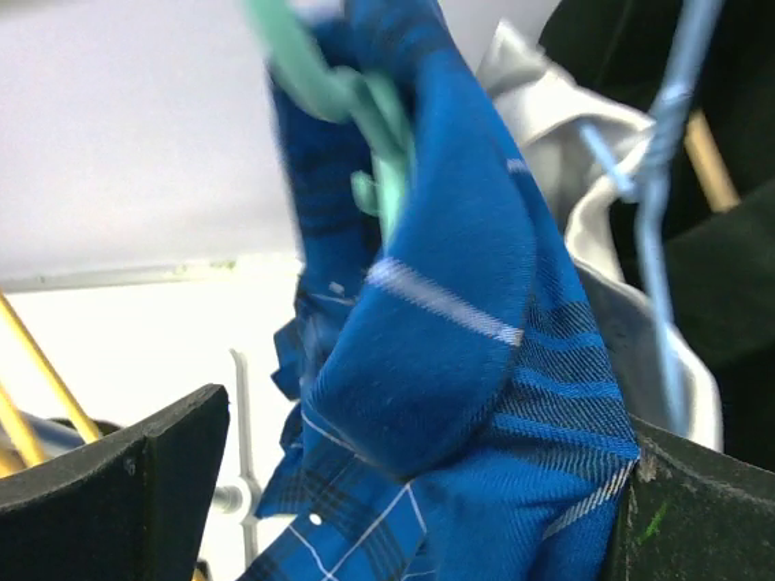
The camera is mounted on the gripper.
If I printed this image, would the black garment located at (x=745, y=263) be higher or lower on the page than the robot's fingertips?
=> Higher.
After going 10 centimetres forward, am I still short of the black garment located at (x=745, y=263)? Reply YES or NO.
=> NO.
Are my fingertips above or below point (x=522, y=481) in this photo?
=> Above.
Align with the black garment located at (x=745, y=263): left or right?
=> Right.
